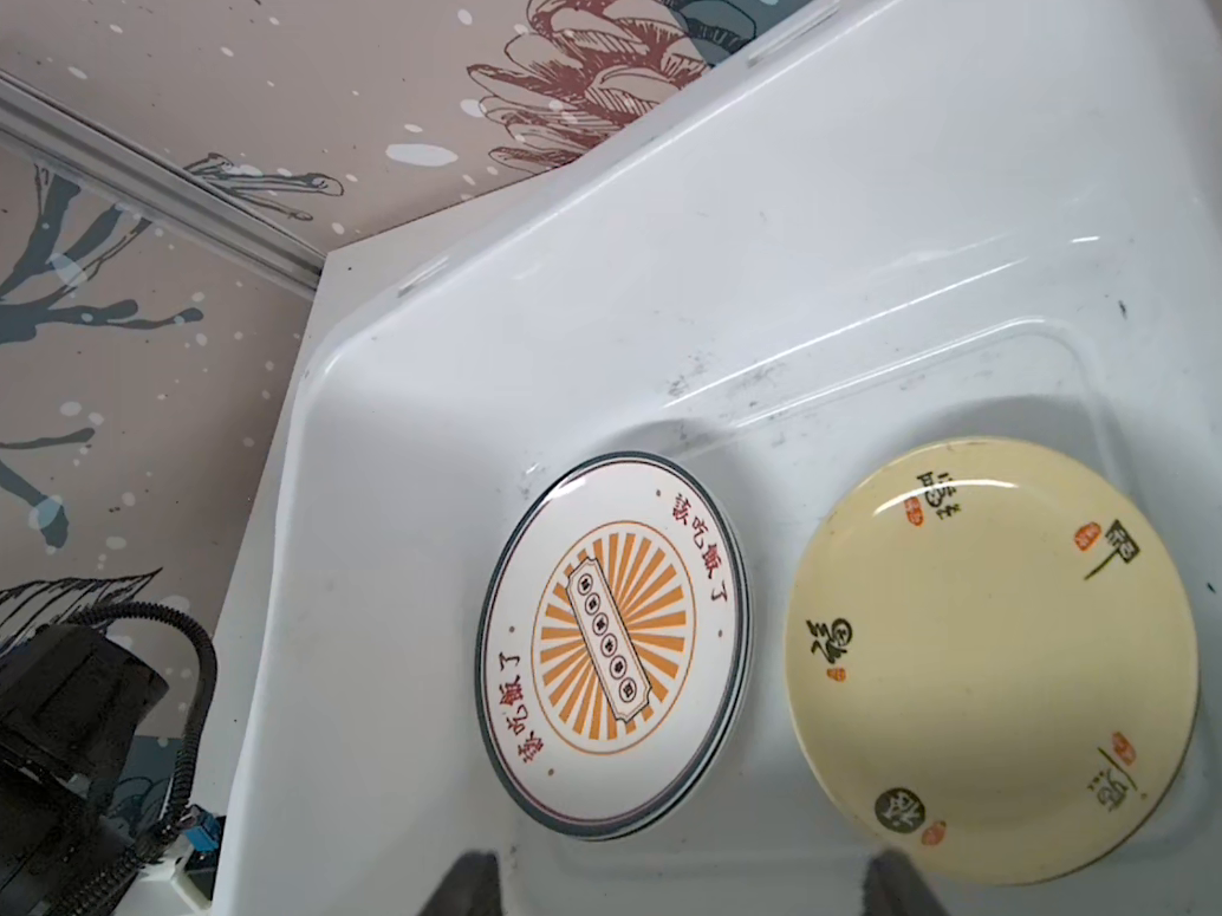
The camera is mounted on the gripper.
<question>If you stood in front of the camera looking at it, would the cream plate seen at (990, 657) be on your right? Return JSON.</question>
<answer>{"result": "no"}</answer>
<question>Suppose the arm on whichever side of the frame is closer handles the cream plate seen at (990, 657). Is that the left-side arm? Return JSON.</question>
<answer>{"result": "no"}</answer>
